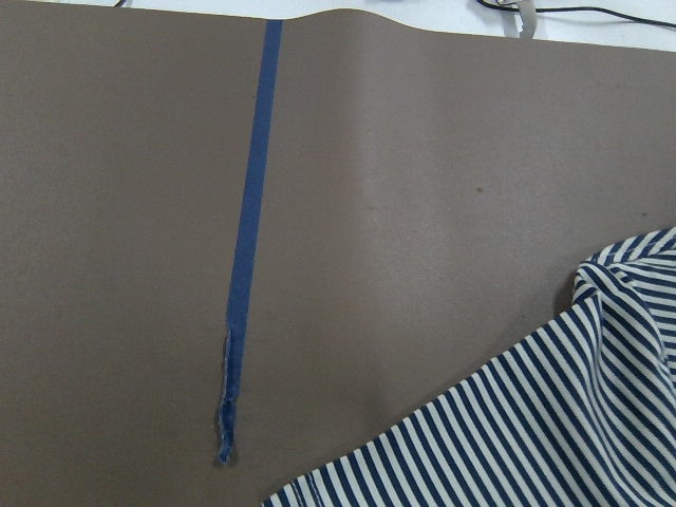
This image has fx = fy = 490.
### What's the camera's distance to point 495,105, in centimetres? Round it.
Its depth is about 29 centimetres.

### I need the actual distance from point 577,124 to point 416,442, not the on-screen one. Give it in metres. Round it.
0.21 metres

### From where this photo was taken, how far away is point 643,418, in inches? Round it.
That's 8 inches.

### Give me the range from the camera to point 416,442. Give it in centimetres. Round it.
The camera is 21 centimetres from point 416,442.

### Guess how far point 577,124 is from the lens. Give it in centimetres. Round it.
29 centimetres.

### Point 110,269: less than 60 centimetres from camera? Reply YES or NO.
YES

